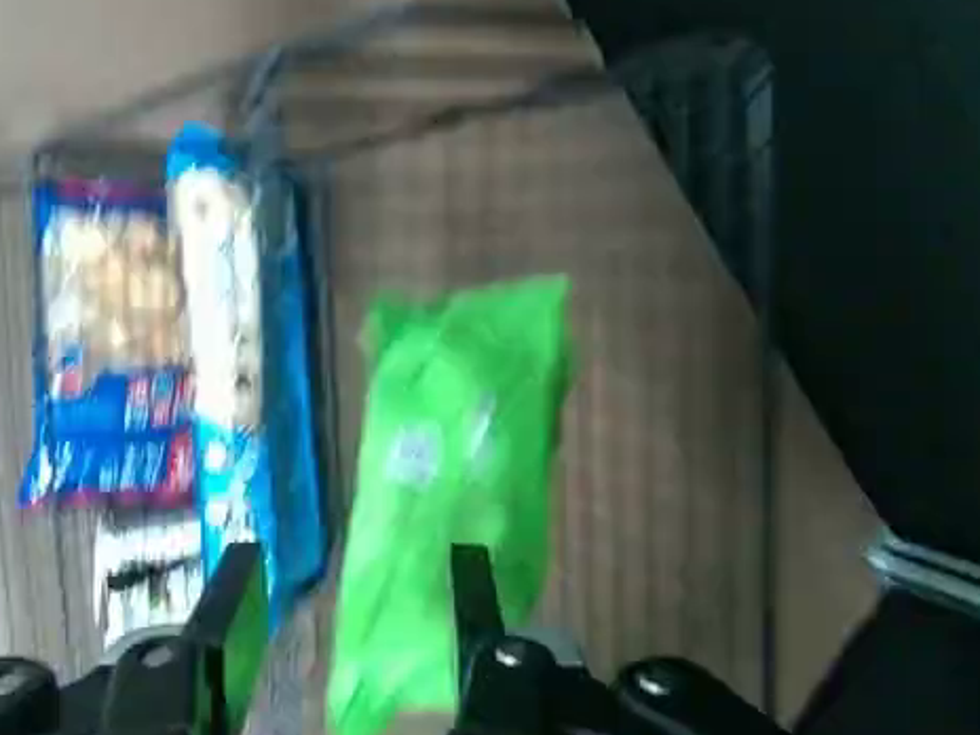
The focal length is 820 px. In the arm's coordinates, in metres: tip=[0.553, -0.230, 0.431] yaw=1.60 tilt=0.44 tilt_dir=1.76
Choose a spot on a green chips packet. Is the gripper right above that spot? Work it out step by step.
Green chips packet: pixel (446, 415)
Going straight down, the gripper lands at: (133, 358)
Error right in the picture ≈ 0.040 m
Error up in the picture ≈ 0.021 m, after correcting for the viewing angle (in raw pixels, the point is below the landing spot)
Picture right, in the arm's axes = (cos(yaw), sin(yaw)) = (cos(1.60), sin(1.60)) = (-0.029, 1.000)
Picture up, in the arm's axes = (-sin(yaw), cos(yaw)) = (-1.000, -0.029)
Move = error right · picture right + error up · picture up = 0.040 · (-0.029, 1.000) + 0.021 · (-1.000, -0.029) = (-0.022, 0.039) m
Goal = tip + move = (0.553, -0.230) + (-0.022, 0.039) = (0.531, -0.191) m
Length of the move = √((-0.022)² + 0.039²) = 0.045 m
Lined up (within 0.02 m)? 0.045 ≥ 0.02, so no
